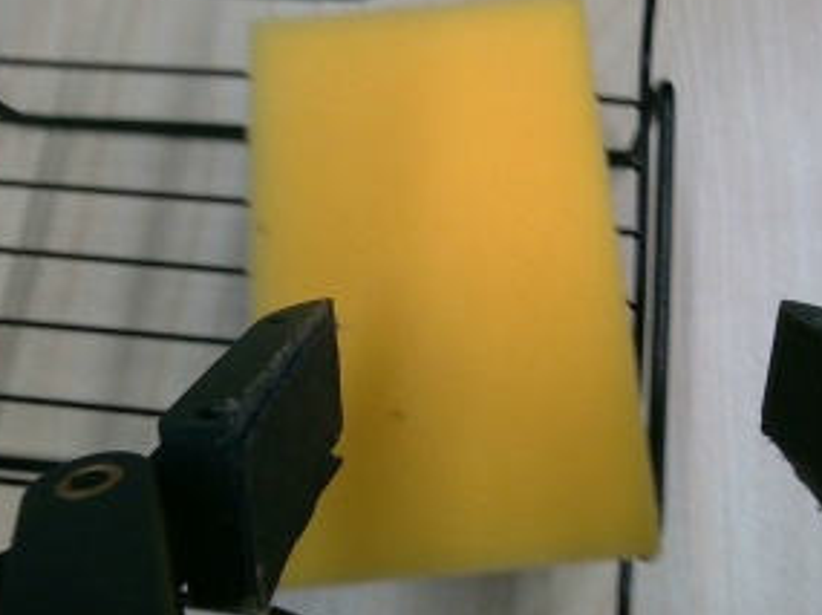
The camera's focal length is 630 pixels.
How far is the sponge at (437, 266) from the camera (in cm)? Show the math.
True size ≈ 11.6 cm
Edges: (405, 10), (475, 569)
Size in the image = sqrt((475 - 405)^2 + (569 - 10)^2) = 563 px
Distance = focal length * true size / size in the image = 630 * 11.6 / 563 = 13.0 cm
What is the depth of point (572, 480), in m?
0.115
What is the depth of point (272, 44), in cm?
13.9
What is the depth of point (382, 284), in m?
0.125
